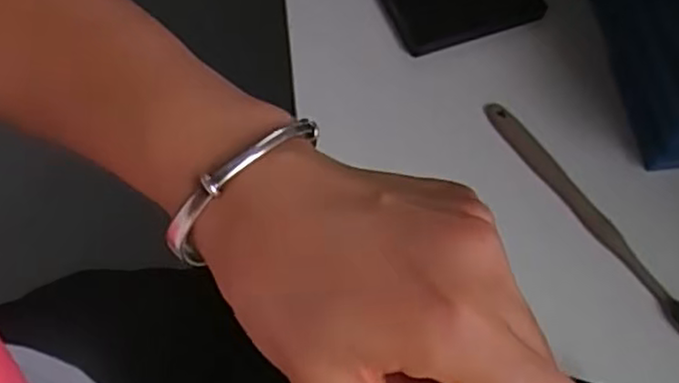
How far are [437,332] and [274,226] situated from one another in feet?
0.187

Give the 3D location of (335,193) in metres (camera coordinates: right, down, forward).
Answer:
(-0.001, 0.001, 0.213)

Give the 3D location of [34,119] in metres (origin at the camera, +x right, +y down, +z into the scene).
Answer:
(-0.123, -0.029, 0.283)

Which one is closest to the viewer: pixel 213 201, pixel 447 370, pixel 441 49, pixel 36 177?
pixel 447 370

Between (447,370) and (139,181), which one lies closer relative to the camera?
(447,370)

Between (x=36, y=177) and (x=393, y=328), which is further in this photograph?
(x=36, y=177)

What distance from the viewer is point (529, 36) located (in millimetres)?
461

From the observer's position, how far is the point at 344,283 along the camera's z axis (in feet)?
0.643

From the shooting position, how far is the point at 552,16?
458 millimetres

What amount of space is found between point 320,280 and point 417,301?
29 millimetres

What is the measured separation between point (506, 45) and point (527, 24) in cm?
1.9

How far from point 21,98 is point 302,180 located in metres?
0.134

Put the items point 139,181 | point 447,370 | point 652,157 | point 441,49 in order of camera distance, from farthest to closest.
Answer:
point 441,49 → point 652,157 → point 139,181 → point 447,370

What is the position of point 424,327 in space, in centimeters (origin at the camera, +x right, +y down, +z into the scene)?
(2.2, 3.6, 18.7)

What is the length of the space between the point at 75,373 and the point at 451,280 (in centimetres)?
39.1

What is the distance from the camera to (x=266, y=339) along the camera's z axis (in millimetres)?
213

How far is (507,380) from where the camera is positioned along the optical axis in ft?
0.619

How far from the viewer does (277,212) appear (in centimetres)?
21.0

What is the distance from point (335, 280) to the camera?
0.197 meters

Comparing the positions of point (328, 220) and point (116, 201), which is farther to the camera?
point (116, 201)

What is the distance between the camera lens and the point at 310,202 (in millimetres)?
210

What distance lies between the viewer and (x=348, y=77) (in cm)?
47.1

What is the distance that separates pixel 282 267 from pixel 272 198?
0.072 feet
